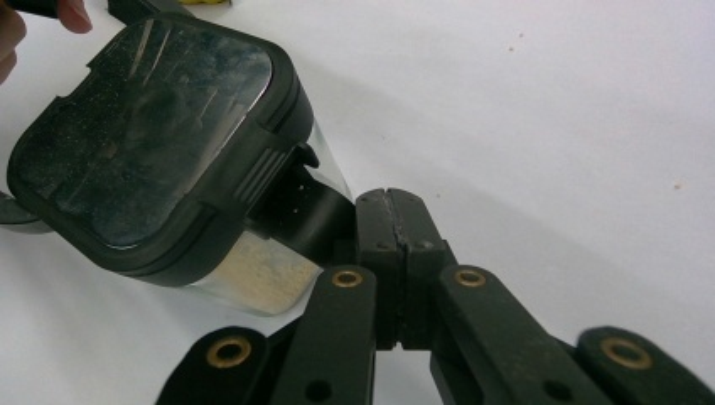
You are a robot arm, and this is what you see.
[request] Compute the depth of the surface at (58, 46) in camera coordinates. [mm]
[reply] 292
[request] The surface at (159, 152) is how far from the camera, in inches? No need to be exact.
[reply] 4
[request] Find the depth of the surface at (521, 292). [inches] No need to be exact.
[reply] 6
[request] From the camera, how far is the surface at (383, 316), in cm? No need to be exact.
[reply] 8
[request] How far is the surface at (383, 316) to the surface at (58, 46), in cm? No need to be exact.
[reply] 36
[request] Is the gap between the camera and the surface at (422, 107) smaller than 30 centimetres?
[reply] yes
